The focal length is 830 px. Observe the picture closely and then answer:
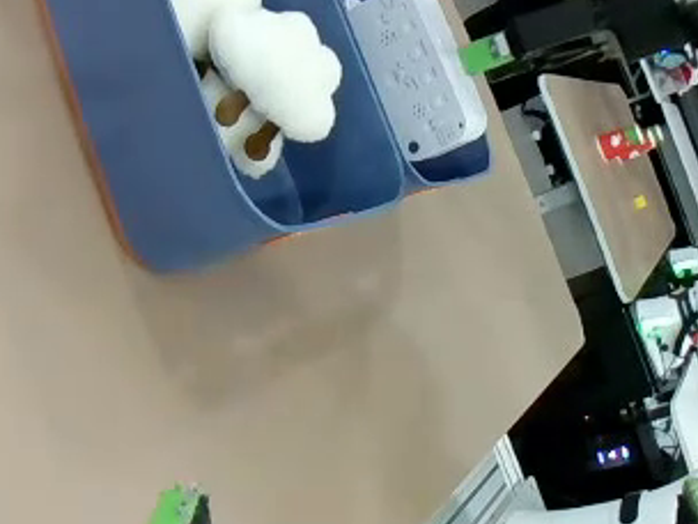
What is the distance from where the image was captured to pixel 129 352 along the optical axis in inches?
17.57

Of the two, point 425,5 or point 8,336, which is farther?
point 425,5

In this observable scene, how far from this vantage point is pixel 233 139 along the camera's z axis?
0.527 meters

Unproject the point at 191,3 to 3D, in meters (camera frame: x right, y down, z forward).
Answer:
(-0.102, -0.163, 0.506)

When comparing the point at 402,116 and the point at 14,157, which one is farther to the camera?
the point at 402,116

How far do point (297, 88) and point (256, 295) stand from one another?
0.141 meters

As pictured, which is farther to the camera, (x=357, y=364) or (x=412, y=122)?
(x=412, y=122)

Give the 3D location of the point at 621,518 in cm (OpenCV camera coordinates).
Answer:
(32.6, 31.2, 93.9)

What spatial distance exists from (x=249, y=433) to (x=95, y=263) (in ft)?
0.469

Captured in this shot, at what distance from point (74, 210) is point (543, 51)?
1.118 ft

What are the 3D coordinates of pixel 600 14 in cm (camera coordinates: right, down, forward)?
(17.4, -17.6, 55.2)

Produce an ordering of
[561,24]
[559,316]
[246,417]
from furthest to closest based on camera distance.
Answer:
[559,316], [561,24], [246,417]

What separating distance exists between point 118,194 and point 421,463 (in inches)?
13.36

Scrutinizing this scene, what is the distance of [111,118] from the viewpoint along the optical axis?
44.8 cm

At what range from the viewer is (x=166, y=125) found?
426 mm

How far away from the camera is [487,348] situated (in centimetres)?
84.0

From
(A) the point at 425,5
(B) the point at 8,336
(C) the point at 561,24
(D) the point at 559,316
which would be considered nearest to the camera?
(B) the point at 8,336

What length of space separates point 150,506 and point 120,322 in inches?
3.97

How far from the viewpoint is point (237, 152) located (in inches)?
21.11

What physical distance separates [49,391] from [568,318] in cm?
82.8

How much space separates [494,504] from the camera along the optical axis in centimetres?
103.7

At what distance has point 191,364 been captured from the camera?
1.589 feet

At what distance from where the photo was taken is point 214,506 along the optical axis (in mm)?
456
